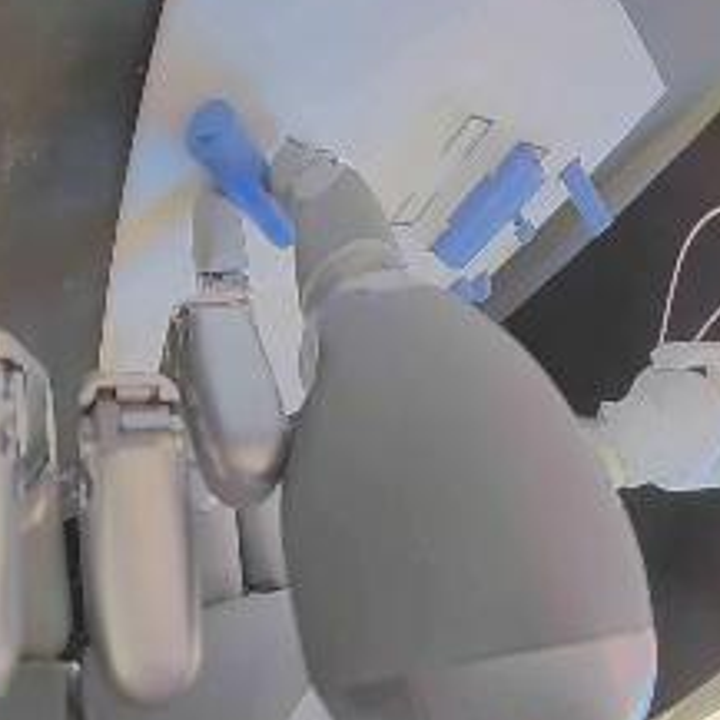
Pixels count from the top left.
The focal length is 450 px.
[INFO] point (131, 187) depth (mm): 112
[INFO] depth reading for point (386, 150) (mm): 169
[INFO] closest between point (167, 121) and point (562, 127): point (167, 121)
